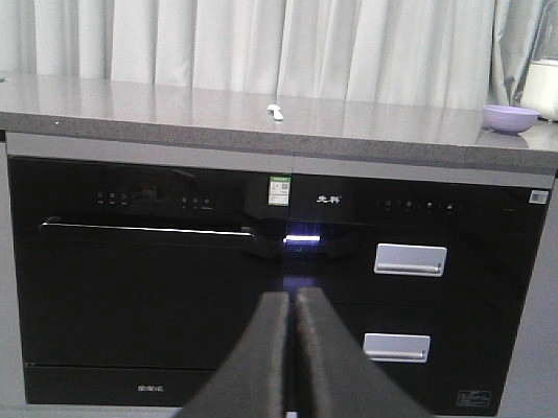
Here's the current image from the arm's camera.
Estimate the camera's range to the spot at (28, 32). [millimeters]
about 1631 mm
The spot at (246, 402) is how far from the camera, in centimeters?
about 7.4 cm
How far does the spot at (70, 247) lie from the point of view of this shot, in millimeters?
about 1129 mm
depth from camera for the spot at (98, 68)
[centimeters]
about 163.8 cm
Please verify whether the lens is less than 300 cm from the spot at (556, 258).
yes
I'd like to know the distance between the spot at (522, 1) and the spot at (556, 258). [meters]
about 0.886 m
